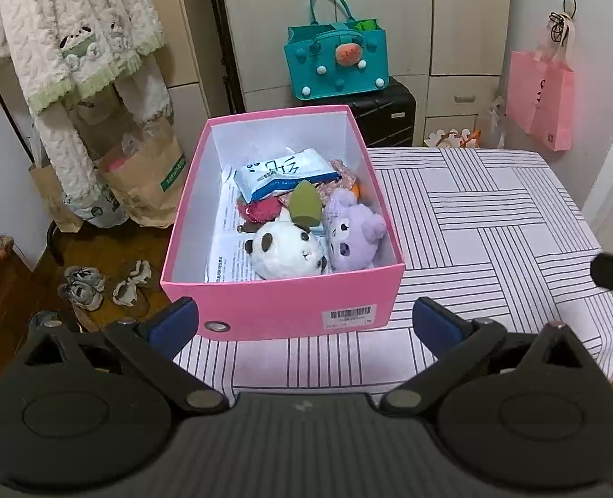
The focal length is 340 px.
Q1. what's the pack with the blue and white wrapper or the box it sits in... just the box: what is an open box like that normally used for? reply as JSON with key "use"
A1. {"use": "holding and storing items"}

Q2. Is the distance from the camera to the white panda plush at 286,250 smaller than the distance from the camera to point 471,63? Answer in JSON.
A2. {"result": true}

Q3. How far off is the striped counter at 479,232 from whoever took this picture, in inches? Answer in JSON.
A3. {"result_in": 16.7}

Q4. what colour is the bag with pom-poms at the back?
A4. The bag is teal.

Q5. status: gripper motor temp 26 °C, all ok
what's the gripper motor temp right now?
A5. 26 °C

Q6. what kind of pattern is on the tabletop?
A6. It has groups of thin dark lines running in different directions on white.

Q7. So how far away from us is the pink box at 279,307 in this picture, in inches? Answer in JSON.
A7. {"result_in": 11.6}

